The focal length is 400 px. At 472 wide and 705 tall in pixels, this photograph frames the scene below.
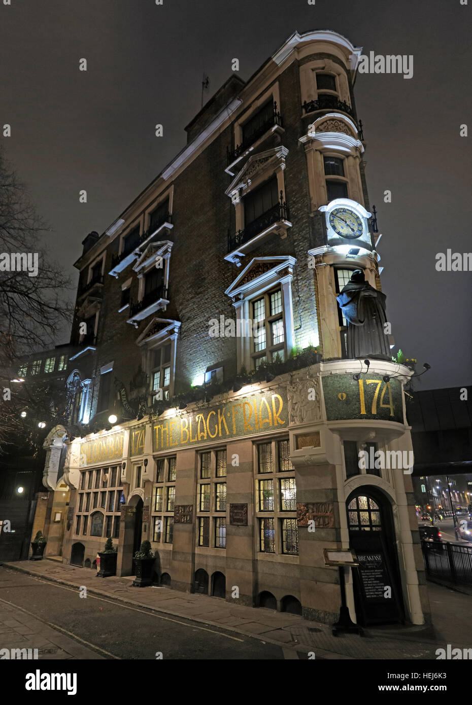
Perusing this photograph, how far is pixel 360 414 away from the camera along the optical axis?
34.7 feet

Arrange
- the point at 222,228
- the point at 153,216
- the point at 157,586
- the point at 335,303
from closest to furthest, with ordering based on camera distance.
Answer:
1. the point at 335,303
2. the point at 157,586
3. the point at 222,228
4. the point at 153,216

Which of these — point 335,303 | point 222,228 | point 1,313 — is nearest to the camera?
point 1,313

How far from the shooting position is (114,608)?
37.1ft

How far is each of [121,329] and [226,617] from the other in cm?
1713

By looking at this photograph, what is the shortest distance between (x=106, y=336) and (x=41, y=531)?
1241 cm

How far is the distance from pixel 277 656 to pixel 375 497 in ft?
16.5

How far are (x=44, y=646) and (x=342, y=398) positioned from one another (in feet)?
27.7

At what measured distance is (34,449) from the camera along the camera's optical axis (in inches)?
1123

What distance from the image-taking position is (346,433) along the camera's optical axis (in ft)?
35.4

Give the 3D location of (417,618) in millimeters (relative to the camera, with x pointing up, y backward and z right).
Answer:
(-6388, -9719, 4374)

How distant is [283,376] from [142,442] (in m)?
8.72

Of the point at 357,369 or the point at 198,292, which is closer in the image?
the point at 357,369

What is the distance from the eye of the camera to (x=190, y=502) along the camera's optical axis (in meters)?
14.8

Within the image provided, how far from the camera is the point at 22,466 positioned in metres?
29.0

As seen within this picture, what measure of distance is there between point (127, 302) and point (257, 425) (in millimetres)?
14540

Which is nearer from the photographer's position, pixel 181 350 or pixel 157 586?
pixel 157 586

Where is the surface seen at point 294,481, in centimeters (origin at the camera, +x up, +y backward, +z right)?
(-377, -1186, 170)

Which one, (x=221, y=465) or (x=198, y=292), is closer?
(x=221, y=465)

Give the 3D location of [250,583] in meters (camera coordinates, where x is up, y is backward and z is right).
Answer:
(-6.72, -11.75, 0.42)

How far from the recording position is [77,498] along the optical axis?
74.4ft

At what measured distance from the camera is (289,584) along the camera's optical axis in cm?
1093

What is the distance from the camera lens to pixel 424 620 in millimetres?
9727
